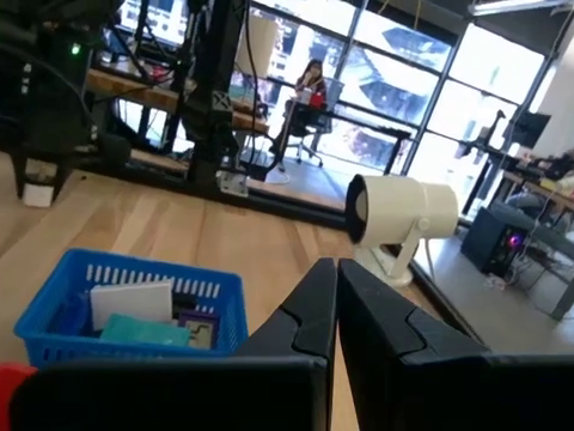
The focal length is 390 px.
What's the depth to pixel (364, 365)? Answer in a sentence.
Pixel (364, 365) sits 7.7 cm from the camera.
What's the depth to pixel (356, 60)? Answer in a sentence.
Pixel (356, 60) sits 390.4 cm from the camera.
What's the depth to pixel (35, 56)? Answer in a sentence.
Pixel (35, 56) sits 43.4 cm from the camera.
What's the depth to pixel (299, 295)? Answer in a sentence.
Pixel (299, 295) sits 8.2 cm from the camera.
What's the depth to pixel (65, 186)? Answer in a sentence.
Pixel (65, 186) sits 57.5 cm from the camera.
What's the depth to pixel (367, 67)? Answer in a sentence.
Pixel (367, 67) sits 393.6 cm from the camera.
